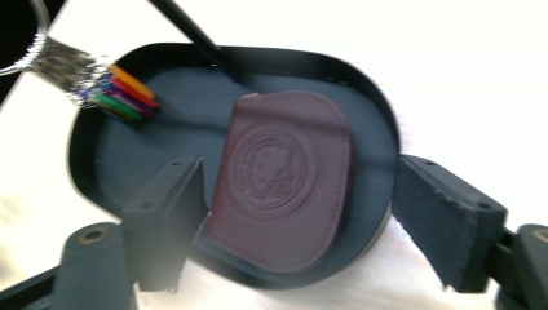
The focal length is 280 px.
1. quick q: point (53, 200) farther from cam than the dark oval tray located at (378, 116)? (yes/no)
yes
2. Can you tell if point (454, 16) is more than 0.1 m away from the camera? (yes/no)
yes
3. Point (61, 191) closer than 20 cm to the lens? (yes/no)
no
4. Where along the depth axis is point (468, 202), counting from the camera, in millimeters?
69 mm
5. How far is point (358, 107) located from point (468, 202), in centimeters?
12.7 cm
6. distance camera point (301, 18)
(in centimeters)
23.9 cm
